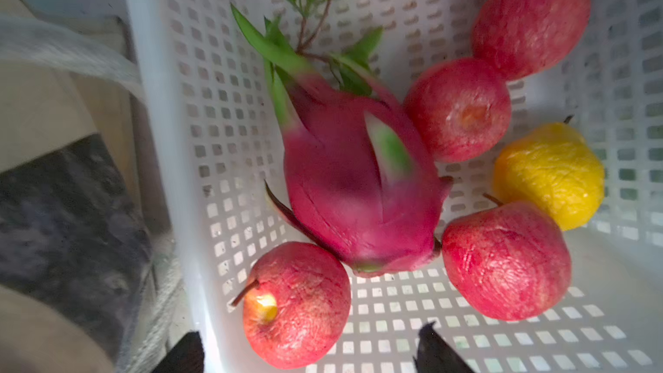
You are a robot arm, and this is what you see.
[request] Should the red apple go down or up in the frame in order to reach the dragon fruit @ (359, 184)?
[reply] up
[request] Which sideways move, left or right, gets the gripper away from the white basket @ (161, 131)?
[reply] right
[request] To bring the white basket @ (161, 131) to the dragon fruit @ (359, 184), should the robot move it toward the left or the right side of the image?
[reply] right
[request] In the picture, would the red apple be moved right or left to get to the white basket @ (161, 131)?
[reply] left
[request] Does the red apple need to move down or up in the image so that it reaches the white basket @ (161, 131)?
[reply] up
